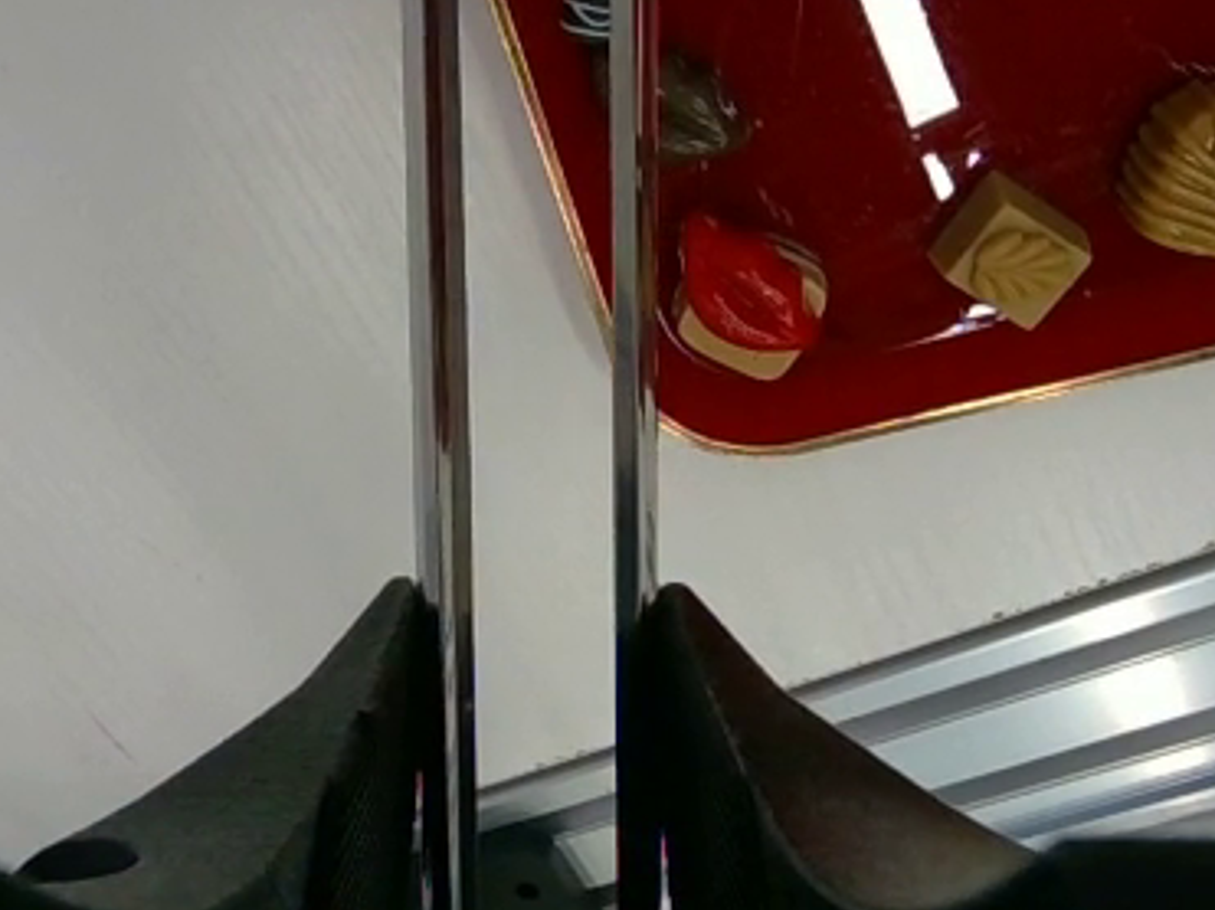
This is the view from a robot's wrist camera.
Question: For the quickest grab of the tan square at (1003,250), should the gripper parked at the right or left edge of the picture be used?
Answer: right

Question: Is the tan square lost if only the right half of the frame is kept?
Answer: no

